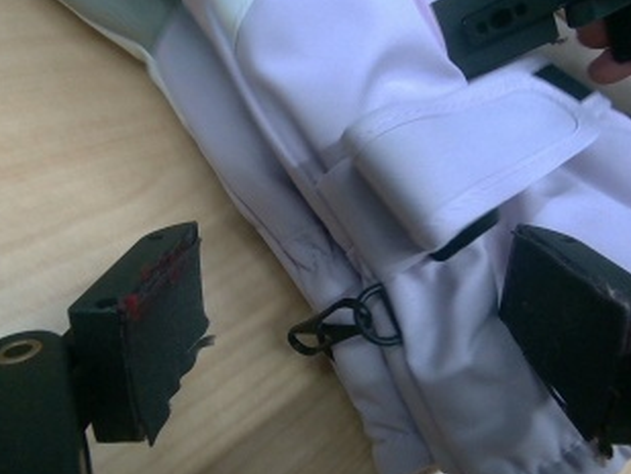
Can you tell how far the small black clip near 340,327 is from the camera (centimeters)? approximately 9.5 cm
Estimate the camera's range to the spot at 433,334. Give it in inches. approximately 3.6 in
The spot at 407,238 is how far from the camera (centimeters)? approximately 8.7 cm
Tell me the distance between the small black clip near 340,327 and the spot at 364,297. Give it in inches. approximately 0.3 in
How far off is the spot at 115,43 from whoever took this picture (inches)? approximately 6.1 in
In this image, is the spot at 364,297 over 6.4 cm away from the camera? yes
